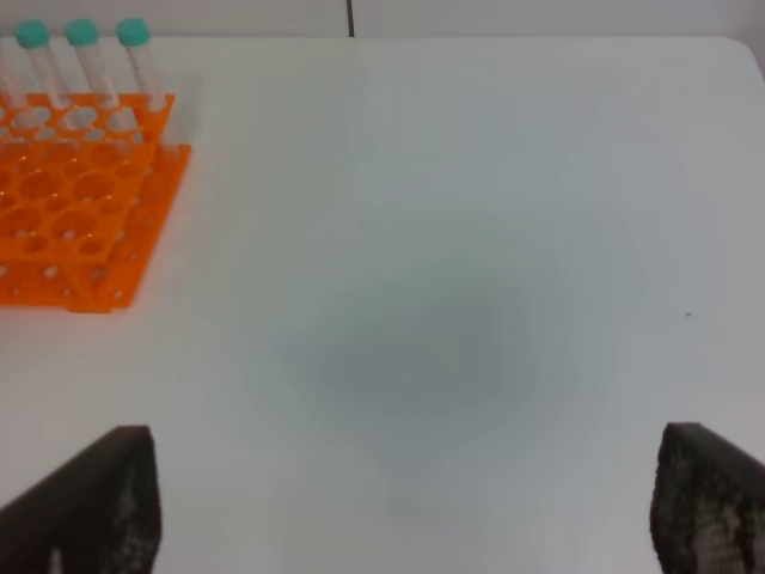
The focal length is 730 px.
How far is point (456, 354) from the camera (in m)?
0.453
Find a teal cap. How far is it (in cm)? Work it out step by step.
Position in the image: (134, 32)
Edge pixels: (118, 35), (148, 29)
Size in pixels = √((148 - 118)² + (35 - 29)²) = 31 px
Actual size ≈ 2.1 cm
Distance = focal length · actual size / size in pixels = 730 · 2.1 / 31 = 49.5 cm
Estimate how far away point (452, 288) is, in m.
0.489
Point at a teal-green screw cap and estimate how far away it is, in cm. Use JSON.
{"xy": [80, 30], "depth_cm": 50.8}
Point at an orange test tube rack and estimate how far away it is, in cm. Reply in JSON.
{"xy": [89, 190], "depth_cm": 49.5}
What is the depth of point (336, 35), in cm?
70.4
